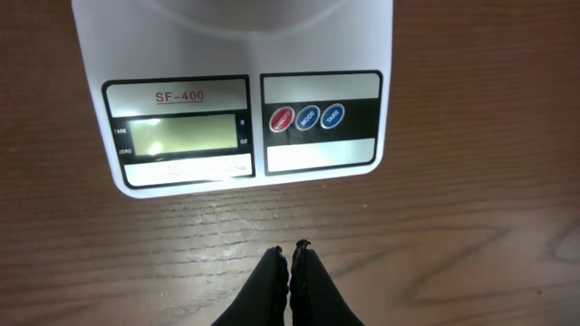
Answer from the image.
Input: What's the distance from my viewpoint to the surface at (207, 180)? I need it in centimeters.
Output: 16.1 centimeters
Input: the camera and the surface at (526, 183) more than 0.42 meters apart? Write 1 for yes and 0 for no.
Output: 0
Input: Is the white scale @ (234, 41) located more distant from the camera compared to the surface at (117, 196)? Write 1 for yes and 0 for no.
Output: 0
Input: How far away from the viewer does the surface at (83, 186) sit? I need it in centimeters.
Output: 16.2 centimeters
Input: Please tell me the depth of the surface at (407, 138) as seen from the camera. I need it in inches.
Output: 7.8 inches
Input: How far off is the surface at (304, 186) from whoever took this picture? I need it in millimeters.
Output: 191 millimeters
